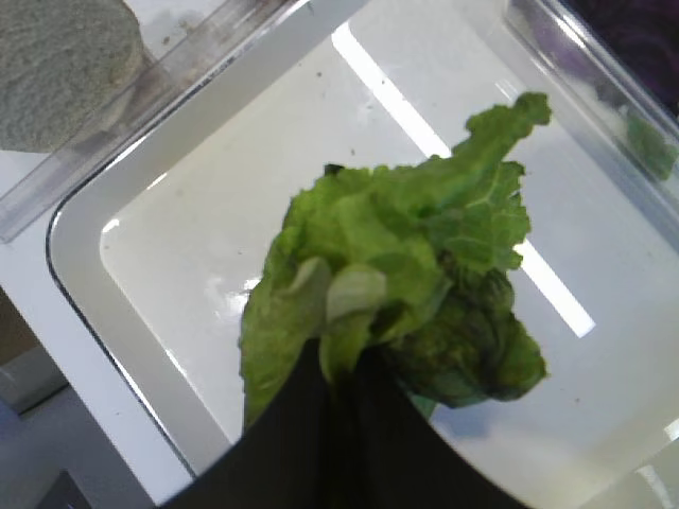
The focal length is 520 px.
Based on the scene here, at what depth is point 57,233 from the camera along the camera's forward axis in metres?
0.24

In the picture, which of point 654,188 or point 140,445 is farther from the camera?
point 140,445

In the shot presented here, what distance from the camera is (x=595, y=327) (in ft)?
0.75

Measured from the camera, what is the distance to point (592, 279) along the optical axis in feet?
0.75

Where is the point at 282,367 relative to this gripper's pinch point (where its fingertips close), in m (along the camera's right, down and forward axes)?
(-0.012, -0.008, -0.018)

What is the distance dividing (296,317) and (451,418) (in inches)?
1.37

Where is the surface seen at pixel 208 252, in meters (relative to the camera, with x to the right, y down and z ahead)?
(-0.064, 0.007, 0.248)

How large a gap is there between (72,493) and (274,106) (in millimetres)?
444

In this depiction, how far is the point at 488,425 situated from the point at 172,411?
14.0 centimetres

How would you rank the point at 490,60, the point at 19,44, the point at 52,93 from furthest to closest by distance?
the point at 490,60 → the point at 52,93 → the point at 19,44

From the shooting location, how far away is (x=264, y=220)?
245mm

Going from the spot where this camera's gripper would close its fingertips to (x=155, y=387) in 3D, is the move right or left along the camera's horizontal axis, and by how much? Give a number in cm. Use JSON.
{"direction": "left", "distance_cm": 8.3}

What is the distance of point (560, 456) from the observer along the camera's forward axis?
0.23m

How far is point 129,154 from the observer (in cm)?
23.7

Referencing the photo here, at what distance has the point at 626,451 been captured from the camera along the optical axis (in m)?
0.23

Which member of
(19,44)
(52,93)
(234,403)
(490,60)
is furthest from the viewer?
(490,60)

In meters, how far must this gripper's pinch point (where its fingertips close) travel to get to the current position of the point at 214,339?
0.14

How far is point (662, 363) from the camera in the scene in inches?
8.83

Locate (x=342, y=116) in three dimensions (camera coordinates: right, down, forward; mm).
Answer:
(0, -57, 243)

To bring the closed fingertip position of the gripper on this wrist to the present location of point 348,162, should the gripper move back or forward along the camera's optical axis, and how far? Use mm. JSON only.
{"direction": "forward", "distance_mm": 123}

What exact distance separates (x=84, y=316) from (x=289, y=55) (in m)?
0.15

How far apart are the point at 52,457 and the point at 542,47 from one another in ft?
1.79

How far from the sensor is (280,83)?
9.71 inches

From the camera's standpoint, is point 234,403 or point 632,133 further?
point 632,133

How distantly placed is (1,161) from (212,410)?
0.16 m

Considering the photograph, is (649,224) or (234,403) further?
(649,224)

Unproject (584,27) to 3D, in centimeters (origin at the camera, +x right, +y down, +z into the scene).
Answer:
(9.7, -8.5, 21.0)
